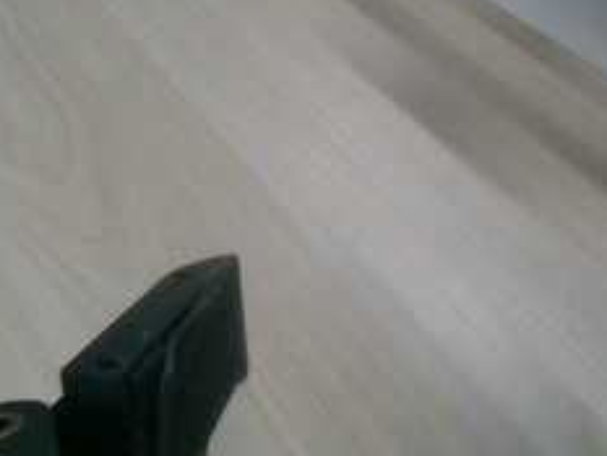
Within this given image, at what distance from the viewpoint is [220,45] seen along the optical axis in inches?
8.49

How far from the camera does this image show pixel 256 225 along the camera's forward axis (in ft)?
0.57

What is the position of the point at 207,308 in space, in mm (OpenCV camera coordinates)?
(-14, 12, 86)

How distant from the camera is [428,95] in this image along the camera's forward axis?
184 millimetres

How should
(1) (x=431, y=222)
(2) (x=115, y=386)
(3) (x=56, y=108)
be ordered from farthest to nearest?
(3) (x=56, y=108) > (1) (x=431, y=222) > (2) (x=115, y=386)

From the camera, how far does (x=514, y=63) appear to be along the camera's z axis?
0.603 feet

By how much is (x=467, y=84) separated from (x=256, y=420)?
0.403 ft

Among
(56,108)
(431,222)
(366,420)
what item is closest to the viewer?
(366,420)

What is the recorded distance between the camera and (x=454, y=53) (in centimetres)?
19.1

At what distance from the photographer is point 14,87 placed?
0.741ft

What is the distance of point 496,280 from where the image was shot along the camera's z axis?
0.15 metres

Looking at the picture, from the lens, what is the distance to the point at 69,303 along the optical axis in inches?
6.80

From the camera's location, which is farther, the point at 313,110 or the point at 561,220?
the point at 313,110

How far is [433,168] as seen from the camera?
170 millimetres

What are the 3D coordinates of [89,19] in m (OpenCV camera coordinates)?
(-0.080, -0.080, 0.238)

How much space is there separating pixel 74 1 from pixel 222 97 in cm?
8.8

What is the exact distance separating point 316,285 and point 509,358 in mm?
55

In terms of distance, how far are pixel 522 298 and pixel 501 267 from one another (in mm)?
11

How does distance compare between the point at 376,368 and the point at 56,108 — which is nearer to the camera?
the point at 376,368

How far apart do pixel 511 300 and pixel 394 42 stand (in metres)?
0.10

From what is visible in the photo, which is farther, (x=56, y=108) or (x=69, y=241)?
(x=56, y=108)

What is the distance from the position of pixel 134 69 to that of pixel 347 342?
133 mm

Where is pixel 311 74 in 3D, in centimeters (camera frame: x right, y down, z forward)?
(0.4, -5.3, 20.0)
